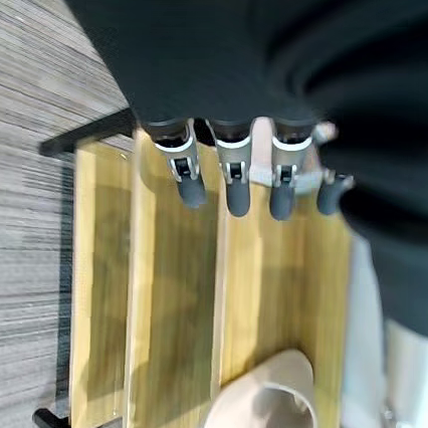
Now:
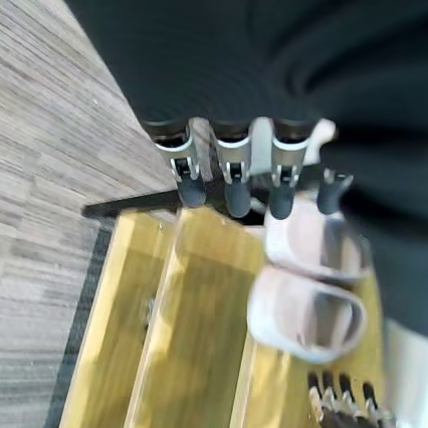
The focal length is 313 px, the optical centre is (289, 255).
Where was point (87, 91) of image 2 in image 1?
[8, 7]
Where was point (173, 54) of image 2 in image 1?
on the gripper
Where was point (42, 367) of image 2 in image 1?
[42, 307]
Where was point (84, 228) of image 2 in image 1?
[46, 167]
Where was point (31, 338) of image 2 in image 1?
[23, 281]
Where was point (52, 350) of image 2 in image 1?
[47, 291]
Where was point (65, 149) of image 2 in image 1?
[1, 81]
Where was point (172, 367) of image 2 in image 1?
[164, 289]
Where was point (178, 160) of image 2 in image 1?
on the gripper
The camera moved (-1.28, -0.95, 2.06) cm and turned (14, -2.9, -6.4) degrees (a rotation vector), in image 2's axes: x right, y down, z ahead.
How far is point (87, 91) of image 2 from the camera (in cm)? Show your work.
Same point in image 1: (8, 7)
Lens distortion: too large to triangulate
Depth by eye: about 56.4 cm
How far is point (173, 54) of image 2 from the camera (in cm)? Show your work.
Same point in image 1: it moves with the camera, so can't triangulate
Depth by eye: about 6.6 cm
